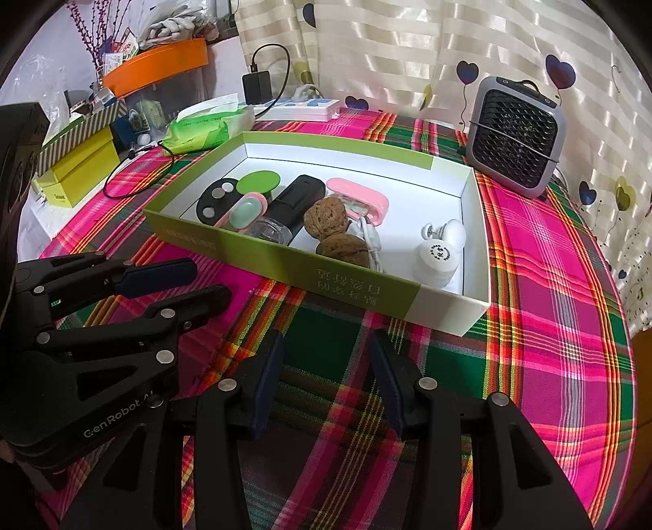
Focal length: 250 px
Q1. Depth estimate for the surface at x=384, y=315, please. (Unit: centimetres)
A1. Around 13.7 cm.

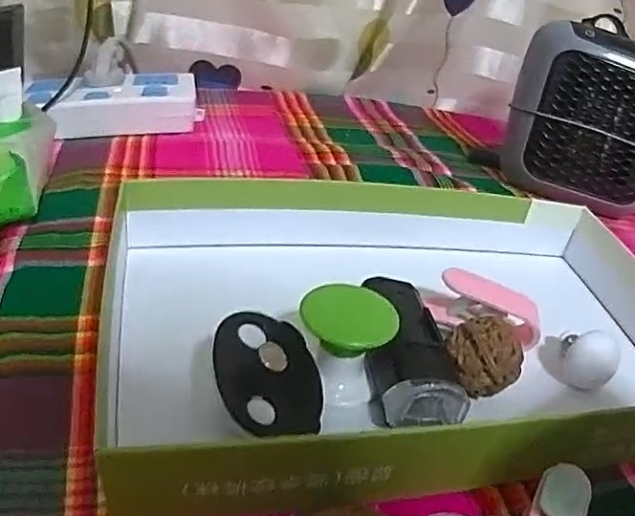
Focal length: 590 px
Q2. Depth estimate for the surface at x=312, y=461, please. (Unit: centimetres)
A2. Around 14.5 cm.

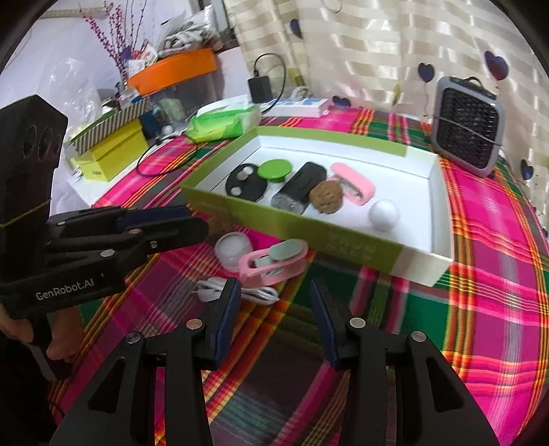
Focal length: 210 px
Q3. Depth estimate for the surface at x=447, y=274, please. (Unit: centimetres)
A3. Around 12.1 cm.

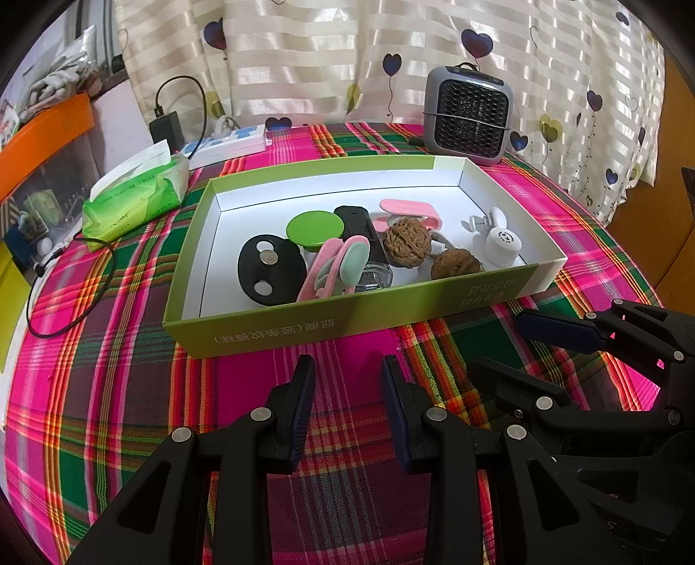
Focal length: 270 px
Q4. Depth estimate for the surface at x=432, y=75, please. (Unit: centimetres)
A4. Around 23.7 cm.

